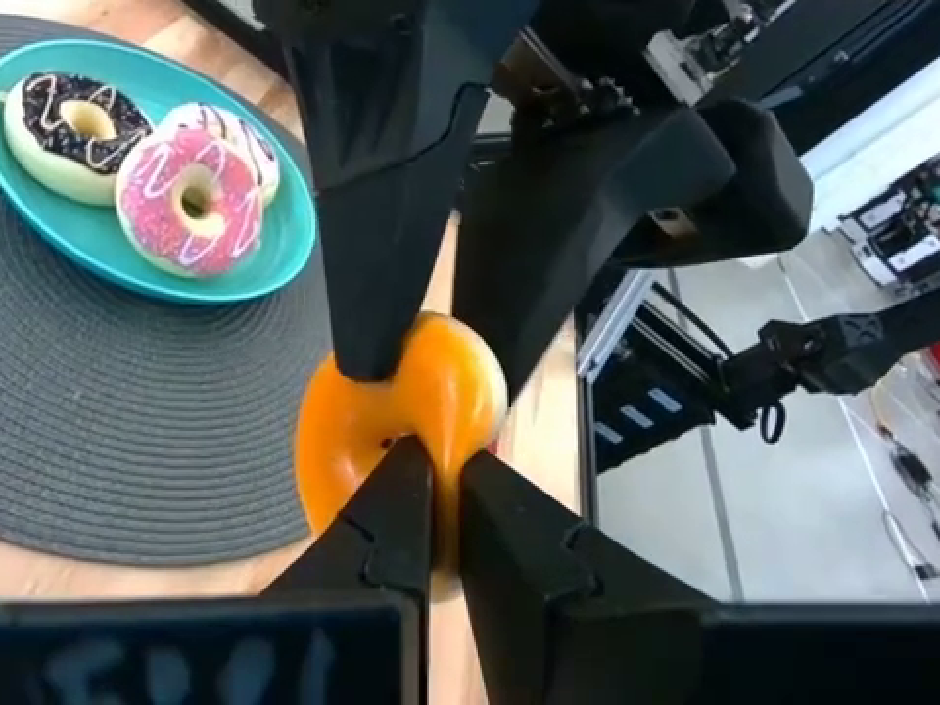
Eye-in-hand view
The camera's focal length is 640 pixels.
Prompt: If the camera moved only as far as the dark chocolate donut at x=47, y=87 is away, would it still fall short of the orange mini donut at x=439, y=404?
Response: no

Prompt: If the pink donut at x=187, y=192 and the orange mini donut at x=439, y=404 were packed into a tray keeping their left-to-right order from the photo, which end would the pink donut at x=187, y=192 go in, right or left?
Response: left

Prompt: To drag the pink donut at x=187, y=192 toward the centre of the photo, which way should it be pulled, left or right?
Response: right

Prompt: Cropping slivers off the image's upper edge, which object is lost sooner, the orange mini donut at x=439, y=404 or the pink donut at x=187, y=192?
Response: the pink donut

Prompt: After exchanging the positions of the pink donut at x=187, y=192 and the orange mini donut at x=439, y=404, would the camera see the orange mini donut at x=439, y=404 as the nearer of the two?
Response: no

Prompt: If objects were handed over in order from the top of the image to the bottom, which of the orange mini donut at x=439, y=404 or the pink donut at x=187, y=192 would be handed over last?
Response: the orange mini donut

